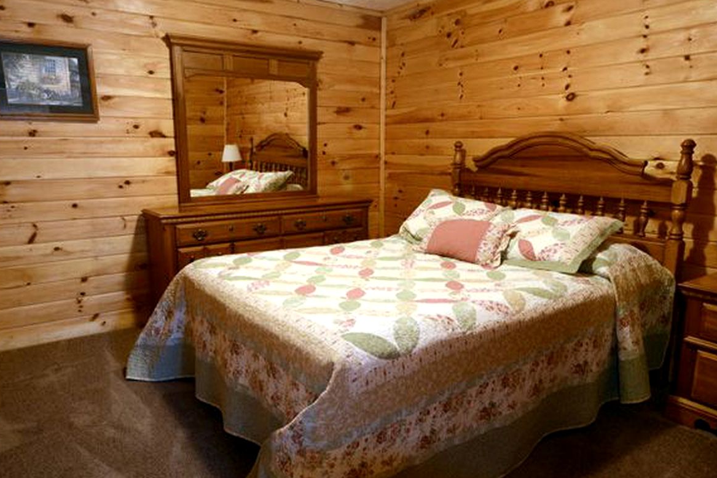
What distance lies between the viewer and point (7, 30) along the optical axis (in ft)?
9.66

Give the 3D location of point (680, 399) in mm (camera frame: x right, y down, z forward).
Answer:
(1384, 689, 2220)

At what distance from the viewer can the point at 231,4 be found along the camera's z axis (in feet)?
11.8

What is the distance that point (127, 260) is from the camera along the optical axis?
3.46m

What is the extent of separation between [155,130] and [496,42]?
222cm

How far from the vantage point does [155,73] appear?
133 inches

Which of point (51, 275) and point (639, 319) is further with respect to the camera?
point (51, 275)

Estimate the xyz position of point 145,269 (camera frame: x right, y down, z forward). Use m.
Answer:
(-1.37, 0.20, 3.54)

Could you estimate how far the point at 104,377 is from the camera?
277cm

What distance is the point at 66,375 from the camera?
2793 millimetres

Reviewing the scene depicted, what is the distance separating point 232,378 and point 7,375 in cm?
152

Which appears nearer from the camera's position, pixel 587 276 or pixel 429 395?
pixel 429 395

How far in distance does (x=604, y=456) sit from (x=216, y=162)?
2855mm

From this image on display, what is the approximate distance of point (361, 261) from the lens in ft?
8.65

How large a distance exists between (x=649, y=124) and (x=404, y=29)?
2.13 metres

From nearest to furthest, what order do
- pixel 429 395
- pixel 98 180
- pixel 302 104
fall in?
pixel 429 395 < pixel 98 180 < pixel 302 104

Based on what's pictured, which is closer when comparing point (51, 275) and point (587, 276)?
point (587, 276)

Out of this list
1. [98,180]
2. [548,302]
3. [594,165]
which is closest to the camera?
[548,302]

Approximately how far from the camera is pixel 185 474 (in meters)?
1.95

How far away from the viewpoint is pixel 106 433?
2.23 meters

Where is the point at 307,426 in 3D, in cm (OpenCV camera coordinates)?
(-14, 52, 148)

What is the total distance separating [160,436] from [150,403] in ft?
1.04

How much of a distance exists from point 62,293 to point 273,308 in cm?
204
